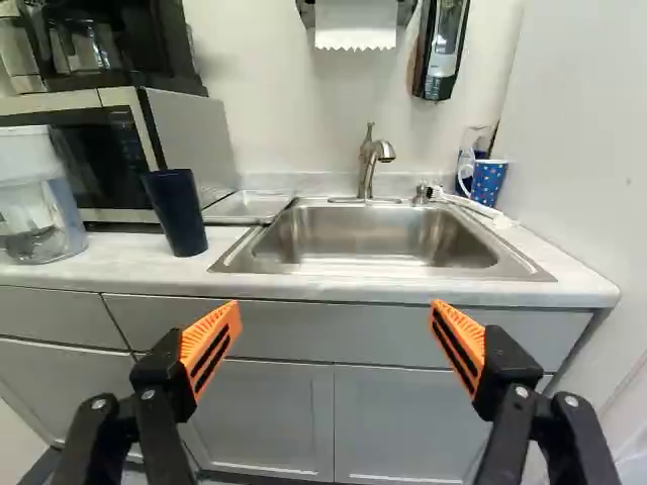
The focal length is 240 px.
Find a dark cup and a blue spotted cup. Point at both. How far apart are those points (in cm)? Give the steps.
Dark cup: pixel (172, 191), depth ≈ 41.3 cm
Blue spotted cup: pixel (490, 172), depth ≈ 66.5 cm
Offset in the image plane ≈ 73.5 cm
Depth offset = 66.5 - 41.3 = 25.2 cm
Straight-line distance = sqrt(offset in the image plane^2 + depth offset^2) = sqrt(73.5^2 + 25.2^2) = 77.7 cm
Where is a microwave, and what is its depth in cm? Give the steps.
Position in the image: (113, 135)
Edges: (119, 87), (119, 221)
Span in the image = 221 - 87 = 134 px
Physical span ≈ 29.0 cm
Depth = focal length * physical span / span in the image = 240 * 29.0 / 134 = 51.9 cm
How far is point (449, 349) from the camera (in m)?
0.15
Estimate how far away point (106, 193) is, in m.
0.54
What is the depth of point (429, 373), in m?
0.46
